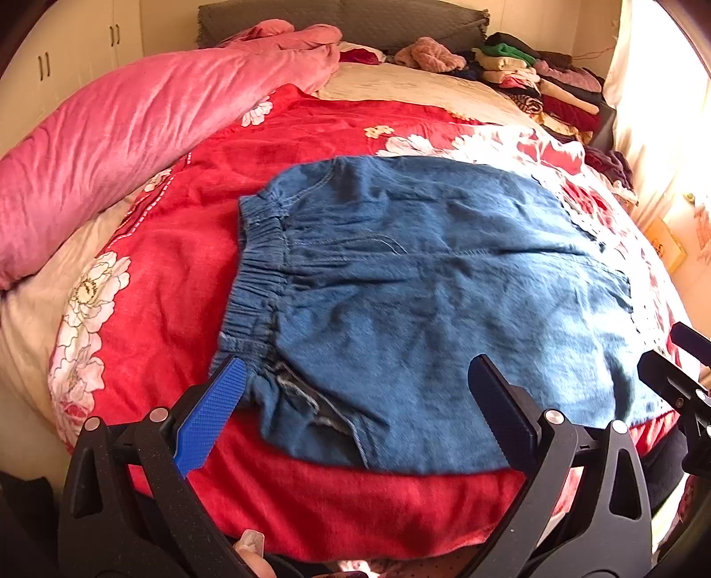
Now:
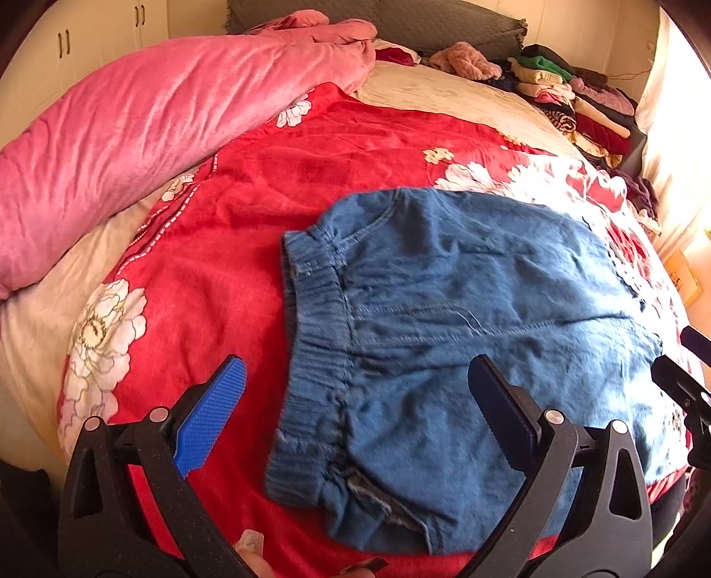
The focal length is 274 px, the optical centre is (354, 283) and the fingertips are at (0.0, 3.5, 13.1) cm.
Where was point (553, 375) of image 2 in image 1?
[488, 292]
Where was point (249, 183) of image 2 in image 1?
[216, 169]
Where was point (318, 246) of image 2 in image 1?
[265, 203]
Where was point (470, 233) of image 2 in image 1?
[400, 184]
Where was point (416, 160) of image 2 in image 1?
[358, 137]
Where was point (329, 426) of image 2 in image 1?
[262, 327]
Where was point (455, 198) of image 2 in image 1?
[391, 162]
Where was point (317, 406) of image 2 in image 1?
[252, 310]
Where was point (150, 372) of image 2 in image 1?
[130, 313]
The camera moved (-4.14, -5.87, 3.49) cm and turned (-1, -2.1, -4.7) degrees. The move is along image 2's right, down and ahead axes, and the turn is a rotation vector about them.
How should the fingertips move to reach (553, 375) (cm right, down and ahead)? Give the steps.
In image 1: (488, 292)
Lens distortion: too large to triangulate
Depth by eye ≈ 16.5 cm
Right of the camera ≈ 15.7 cm
Down from the camera ≈ 7.2 cm
Offset = (right, down, depth) - fingertips = (15.7, 7.2, 16.5) - (0.0, 3.5, 13.1) = (15.7, 3.7, 3.4) cm
Between the fingers? no
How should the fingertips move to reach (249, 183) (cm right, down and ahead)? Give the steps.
In image 1: (216, 169)
Lens distortion: too large to triangulate
Depth by eye ≈ 27.6 cm
Right of the camera ≈ -11.7 cm
Down from the camera ≈ -11.2 cm
Offset = (right, down, depth) - fingertips = (-11.7, -11.2, 27.6) - (0.0, 3.5, 13.1) = (-11.7, -14.7, 14.5) cm
Between the fingers? no
